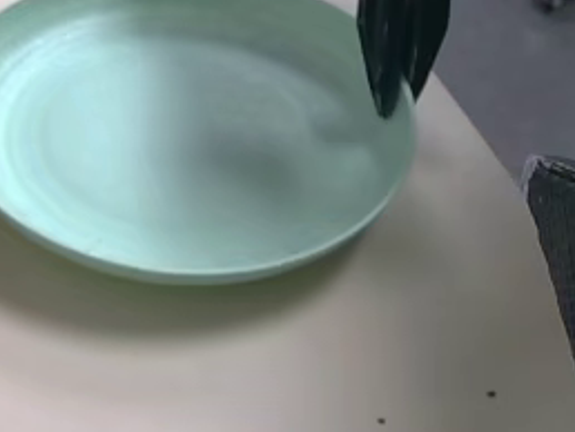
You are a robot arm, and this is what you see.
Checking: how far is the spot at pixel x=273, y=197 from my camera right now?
Approximately 338 millimeters.

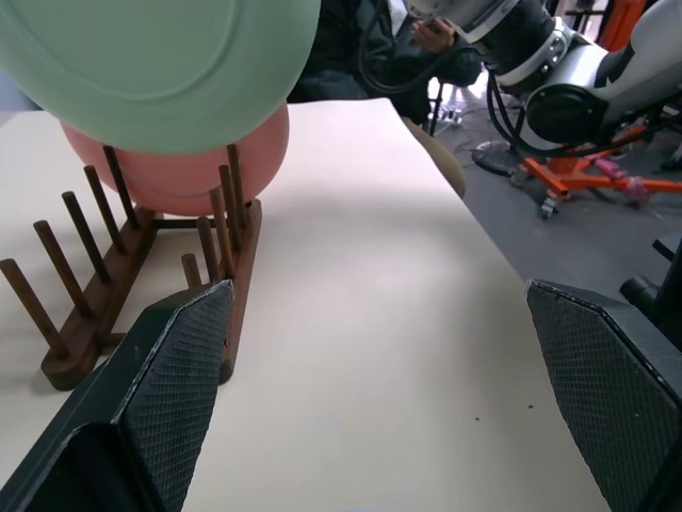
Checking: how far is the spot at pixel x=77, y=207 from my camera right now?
Approximately 277 millimeters.

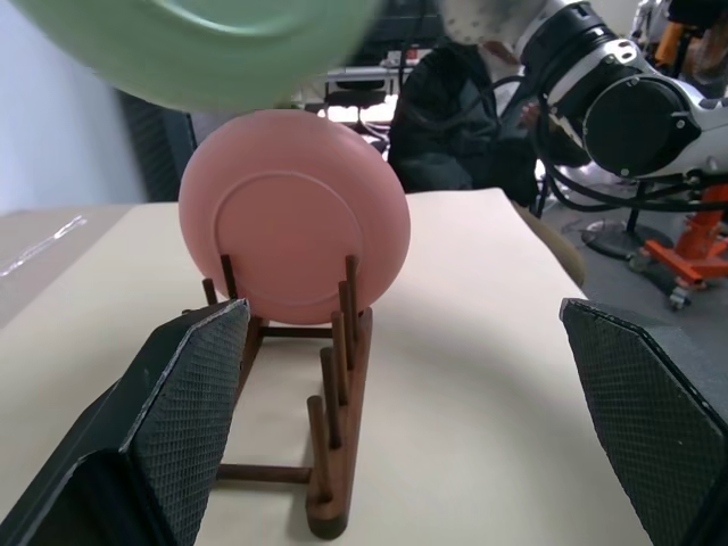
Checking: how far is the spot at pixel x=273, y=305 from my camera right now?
Approximately 383 millimeters.

